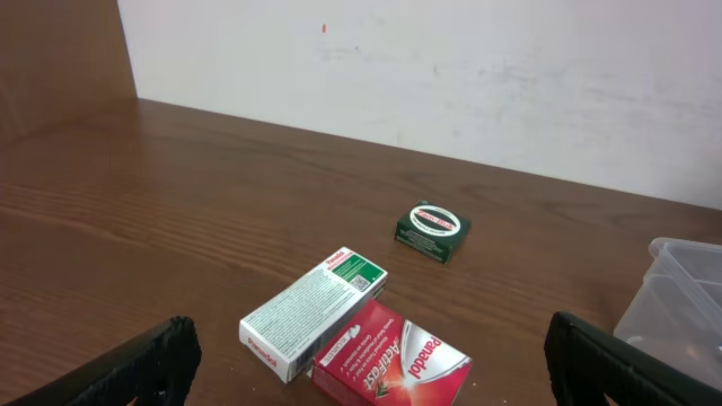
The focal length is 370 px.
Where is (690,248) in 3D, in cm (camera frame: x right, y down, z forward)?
(24.1, 3.3, 26.7)

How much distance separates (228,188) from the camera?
45.4cm

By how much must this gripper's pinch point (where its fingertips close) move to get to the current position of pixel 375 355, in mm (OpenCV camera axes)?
(9, 69, 151)

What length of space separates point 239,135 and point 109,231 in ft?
0.89

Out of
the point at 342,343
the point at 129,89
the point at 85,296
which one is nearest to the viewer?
the point at 342,343

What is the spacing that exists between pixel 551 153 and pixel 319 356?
489mm

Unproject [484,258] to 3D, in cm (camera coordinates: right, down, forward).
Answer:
(13.0, 5.9, 39.5)

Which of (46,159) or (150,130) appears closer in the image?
(46,159)

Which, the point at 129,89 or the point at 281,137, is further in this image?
the point at 129,89

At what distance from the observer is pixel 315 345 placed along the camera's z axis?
25.7cm

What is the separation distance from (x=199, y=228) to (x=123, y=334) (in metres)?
0.13

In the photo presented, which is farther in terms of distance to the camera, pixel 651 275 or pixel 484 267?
pixel 484 267

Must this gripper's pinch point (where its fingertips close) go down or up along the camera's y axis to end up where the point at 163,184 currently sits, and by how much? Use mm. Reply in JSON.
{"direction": "up", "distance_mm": 58}

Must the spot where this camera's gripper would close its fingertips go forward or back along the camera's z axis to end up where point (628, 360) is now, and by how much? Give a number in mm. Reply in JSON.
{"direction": "back", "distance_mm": 28}

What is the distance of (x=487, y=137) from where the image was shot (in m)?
0.57

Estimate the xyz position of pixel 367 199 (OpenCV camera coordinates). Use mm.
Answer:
(4, -6, 469)

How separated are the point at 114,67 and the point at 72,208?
357 mm

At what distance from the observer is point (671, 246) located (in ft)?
0.88

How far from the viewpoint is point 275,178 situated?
48.9 centimetres

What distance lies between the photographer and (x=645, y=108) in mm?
508

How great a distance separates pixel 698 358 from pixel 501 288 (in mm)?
161

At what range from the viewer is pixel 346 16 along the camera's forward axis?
0.53 metres

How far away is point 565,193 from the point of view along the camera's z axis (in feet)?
1.79

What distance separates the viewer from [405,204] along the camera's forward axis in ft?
1.54

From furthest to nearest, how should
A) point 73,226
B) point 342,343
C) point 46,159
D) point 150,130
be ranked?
point 150,130 > point 46,159 > point 73,226 > point 342,343

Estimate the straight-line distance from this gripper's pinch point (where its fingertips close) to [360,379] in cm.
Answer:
15.7

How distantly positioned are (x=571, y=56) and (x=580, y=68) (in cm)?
2.1
